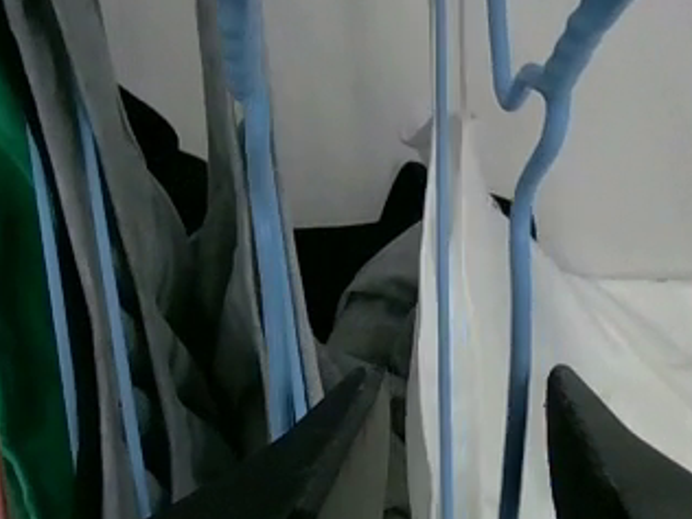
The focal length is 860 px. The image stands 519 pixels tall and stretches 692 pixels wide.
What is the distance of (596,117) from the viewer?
0.60m

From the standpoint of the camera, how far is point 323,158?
1.917 ft

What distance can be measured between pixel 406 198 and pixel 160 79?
18.3 centimetres

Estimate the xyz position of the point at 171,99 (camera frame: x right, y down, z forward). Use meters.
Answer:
(-0.114, -0.106, 0.590)

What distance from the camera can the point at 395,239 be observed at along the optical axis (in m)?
0.51

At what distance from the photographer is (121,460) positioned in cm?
24.5

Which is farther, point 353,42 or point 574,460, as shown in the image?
point 353,42

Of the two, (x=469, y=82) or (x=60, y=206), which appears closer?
(x=60, y=206)

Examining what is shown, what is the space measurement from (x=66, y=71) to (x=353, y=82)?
349 millimetres

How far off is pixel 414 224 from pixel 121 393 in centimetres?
29.8

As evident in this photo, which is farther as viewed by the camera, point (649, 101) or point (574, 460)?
point (649, 101)

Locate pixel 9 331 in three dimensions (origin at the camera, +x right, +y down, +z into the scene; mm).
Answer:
(-109, 24, 295)

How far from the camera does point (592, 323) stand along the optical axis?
0.56 metres

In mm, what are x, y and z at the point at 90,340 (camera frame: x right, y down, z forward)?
(-74, 24, 262)

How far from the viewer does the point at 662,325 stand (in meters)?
0.56

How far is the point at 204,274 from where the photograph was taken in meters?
0.37

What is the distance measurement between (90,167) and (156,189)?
0.07 meters

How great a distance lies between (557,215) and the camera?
1.907 feet

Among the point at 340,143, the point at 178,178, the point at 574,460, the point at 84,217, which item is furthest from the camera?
the point at 340,143

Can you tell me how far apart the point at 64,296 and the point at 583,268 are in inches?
15.64

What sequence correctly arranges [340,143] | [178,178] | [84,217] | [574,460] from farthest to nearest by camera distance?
[340,143] > [178,178] > [84,217] > [574,460]

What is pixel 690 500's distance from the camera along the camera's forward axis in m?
0.08

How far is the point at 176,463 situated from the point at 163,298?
69 millimetres
